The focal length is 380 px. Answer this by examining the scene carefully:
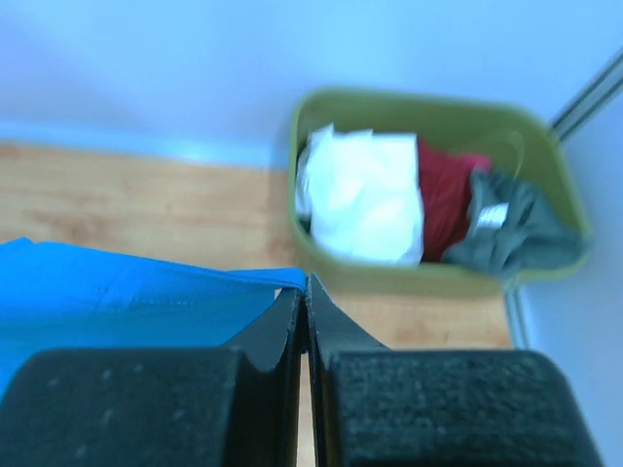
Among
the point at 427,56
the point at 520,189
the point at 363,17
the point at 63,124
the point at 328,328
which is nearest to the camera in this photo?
the point at 328,328

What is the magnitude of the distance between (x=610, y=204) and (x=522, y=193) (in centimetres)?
10.3

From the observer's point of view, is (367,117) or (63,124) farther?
(63,124)

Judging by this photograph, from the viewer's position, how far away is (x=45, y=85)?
55.8 centimetres

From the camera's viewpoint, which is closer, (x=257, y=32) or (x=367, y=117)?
(x=257, y=32)

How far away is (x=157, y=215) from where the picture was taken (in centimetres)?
60.3

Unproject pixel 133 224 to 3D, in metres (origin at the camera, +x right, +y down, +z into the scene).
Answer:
(-0.273, -0.012, 0.591)

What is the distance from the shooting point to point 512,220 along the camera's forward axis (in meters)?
0.498

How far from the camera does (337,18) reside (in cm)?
45.2

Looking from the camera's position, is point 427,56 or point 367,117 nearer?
point 427,56

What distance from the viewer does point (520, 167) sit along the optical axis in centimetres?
59.1

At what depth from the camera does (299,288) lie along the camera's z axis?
12.5 cm

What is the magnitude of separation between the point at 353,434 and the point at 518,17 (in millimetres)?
548

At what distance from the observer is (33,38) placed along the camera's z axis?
1.608 ft

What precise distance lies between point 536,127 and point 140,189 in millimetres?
622

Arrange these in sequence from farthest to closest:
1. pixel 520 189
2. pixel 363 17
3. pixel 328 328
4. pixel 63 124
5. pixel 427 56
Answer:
pixel 63 124 → pixel 520 189 → pixel 427 56 → pixel 363 17 → pixel 328 328

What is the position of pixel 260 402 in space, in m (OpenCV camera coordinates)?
(-0.006, 0.021, 0.045)

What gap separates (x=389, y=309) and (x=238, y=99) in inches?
15.53

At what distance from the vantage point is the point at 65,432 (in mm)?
29

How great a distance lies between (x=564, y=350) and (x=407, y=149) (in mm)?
365

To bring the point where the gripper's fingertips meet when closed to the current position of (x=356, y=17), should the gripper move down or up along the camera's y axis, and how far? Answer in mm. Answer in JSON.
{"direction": "up", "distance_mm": 279}

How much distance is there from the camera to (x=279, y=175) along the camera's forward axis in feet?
2.176

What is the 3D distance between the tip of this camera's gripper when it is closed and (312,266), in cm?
31.9

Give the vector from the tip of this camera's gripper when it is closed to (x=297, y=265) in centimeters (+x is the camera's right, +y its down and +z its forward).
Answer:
(-1.4, 3.2, 44.1)

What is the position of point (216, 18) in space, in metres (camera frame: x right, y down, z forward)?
(-0.111, -0.261, 0.458)

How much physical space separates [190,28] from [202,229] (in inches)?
11.19

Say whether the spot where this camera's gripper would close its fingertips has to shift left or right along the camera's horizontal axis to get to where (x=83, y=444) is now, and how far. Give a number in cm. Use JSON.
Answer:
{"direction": "left", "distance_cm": 1.6}
